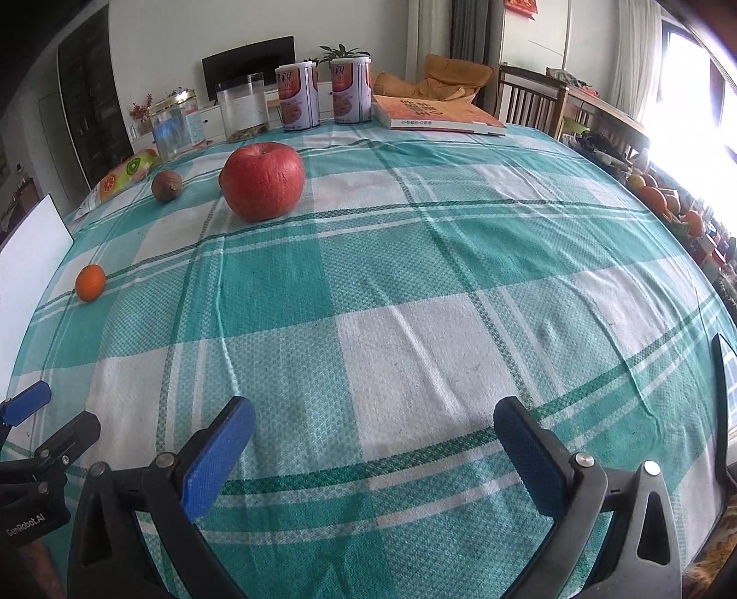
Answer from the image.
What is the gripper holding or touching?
The gripper isn't holding anything.

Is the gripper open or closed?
It is open.

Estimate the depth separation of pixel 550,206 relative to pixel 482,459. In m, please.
0.128

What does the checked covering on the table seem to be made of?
Woven fabric

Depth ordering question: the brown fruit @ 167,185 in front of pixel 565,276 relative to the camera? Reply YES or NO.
NO

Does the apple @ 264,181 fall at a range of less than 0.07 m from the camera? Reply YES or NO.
NO

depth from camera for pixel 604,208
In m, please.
0.247

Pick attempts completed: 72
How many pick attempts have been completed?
72 pick attempts have been completed.

